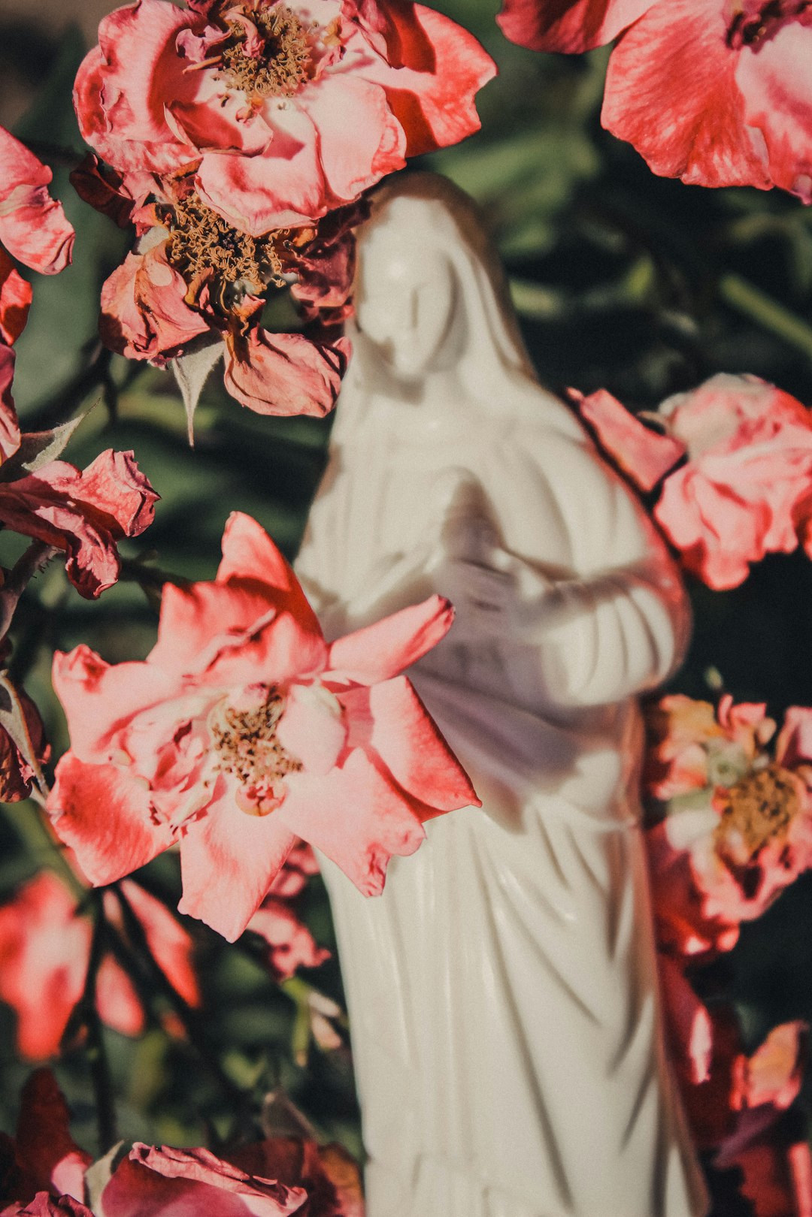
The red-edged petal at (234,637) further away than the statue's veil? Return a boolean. false
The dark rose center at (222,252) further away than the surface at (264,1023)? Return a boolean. false
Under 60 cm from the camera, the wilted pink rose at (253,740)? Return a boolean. true
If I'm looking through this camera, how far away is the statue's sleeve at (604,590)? 28.1 cm
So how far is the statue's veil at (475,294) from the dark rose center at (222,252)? 4.9 cm
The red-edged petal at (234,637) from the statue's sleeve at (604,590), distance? 7.6 cm
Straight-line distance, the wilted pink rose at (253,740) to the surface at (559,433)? 8.9 cm
